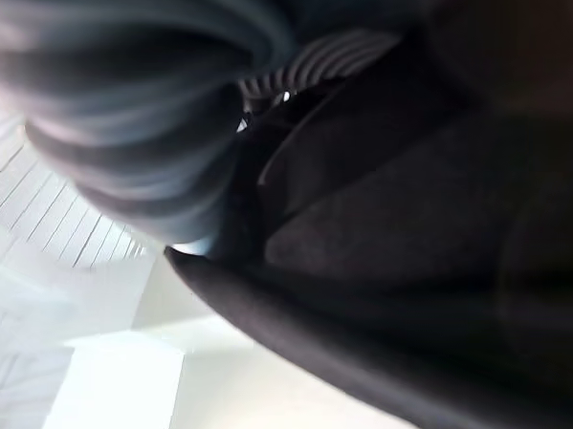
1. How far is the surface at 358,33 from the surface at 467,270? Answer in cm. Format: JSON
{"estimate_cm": 8.5}
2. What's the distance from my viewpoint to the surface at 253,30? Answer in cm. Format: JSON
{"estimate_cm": 7.1}
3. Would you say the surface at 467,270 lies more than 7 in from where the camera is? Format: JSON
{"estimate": false}
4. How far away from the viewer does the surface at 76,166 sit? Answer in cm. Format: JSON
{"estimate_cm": 7.2}
